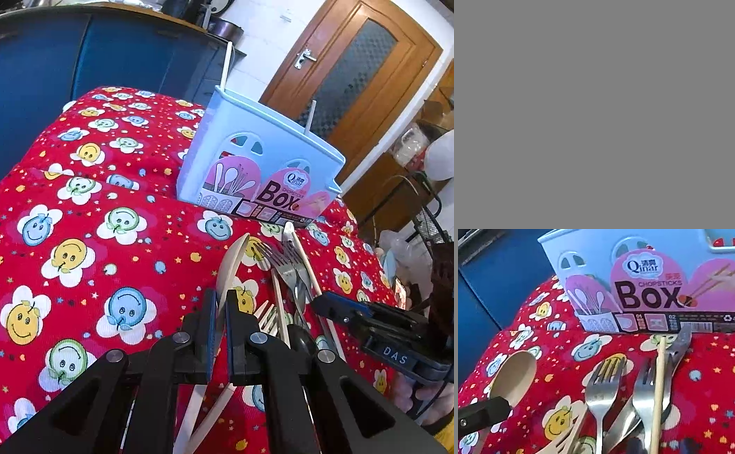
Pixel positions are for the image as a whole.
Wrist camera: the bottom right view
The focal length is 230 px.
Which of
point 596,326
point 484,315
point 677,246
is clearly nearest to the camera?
point 677,246

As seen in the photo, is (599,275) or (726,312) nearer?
(726,312)

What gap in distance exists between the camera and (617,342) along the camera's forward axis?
208 millimetres

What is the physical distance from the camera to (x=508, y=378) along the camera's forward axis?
0.562ft

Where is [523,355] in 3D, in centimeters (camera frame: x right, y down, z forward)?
(-5.8, 0.9, 17.6)

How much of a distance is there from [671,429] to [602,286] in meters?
0.12

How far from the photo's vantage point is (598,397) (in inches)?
5.79

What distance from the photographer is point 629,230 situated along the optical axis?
0.486ft

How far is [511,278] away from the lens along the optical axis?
68.8cm

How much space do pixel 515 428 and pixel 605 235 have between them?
17.5cm

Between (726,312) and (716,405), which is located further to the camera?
(726,312)

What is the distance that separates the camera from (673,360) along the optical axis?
152 mm

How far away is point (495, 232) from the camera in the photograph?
60.3 centimetres

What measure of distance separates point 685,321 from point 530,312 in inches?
10.69

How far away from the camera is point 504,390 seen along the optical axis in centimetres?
17.0

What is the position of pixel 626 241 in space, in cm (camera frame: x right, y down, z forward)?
(1.7, -7.2, 15.5)

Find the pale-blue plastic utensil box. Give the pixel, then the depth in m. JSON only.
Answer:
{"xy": [659, 274], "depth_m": 0.161}

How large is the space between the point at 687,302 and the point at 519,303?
2.182 ft
